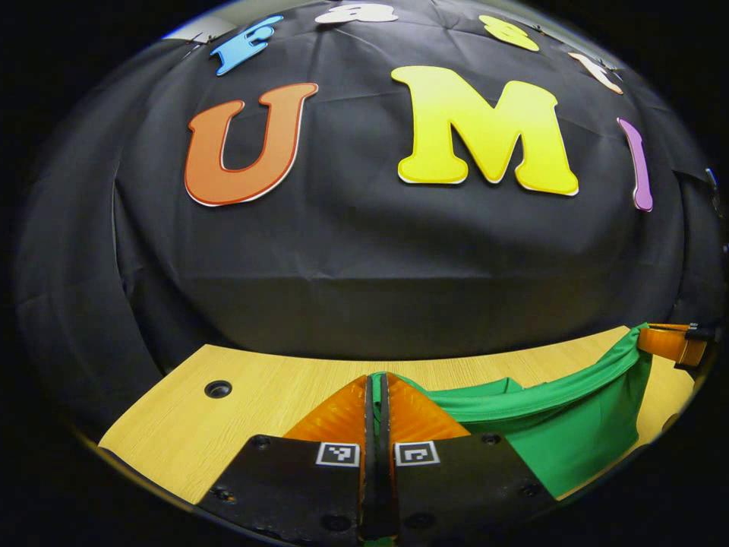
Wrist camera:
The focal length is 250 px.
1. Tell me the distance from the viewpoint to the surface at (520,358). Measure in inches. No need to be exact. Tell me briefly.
The surface at (520,358) has a depth from the camera of 13 in.
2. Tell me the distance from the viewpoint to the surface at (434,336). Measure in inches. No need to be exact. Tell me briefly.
The surface at (434,336) has a depth from the camera of 15 in.
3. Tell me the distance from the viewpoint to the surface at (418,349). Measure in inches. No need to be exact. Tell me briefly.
The surface at (418,349) has a depth from the camera of 16 in.
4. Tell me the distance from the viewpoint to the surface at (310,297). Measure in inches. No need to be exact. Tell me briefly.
The surface at (310,297) has a depth from the camera of 15 in.
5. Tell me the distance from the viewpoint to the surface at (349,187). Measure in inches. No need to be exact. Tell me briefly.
The surface at (349,187) has a depth from the camera of 14 in.
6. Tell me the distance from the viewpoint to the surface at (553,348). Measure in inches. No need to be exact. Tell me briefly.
The surface at (553,348) has a depth from the camera of 14 in.
